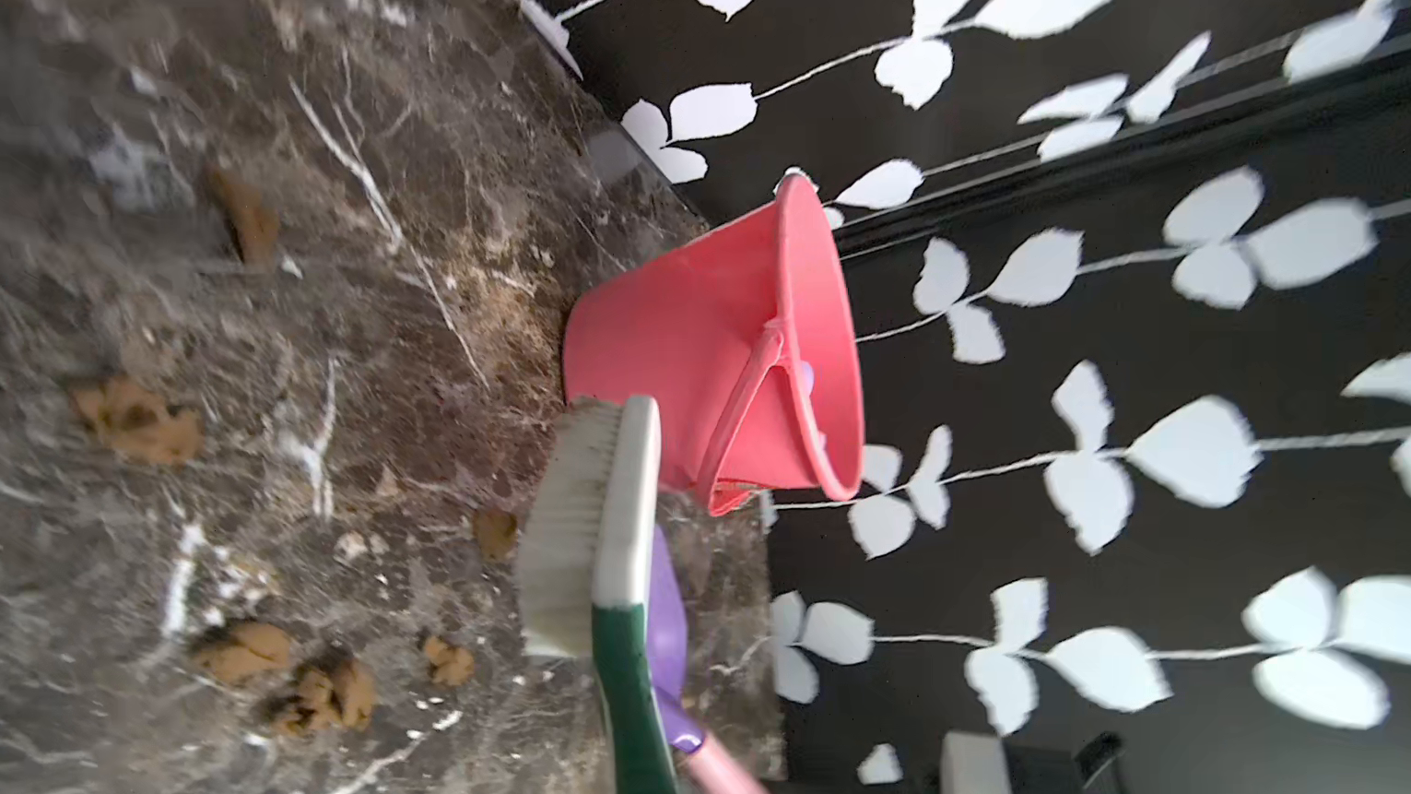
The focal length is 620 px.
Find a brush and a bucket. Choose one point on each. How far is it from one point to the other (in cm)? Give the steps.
Brush: at (587, 534), depth ≈ 13.4 cm
Bucket: at (723, 330), depth ≈ 36.7 cm
Difference across the image ≈ 11.2 cm
Depth difference = 36.7 - 13.4 = 23.3 cm
Distance = √(difference across the image² + depth difference²) = √(11.2² + 23.3²) = 25.9 cm
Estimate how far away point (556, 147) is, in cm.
48.6
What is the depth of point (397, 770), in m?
0.298
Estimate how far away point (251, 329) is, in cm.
26.0
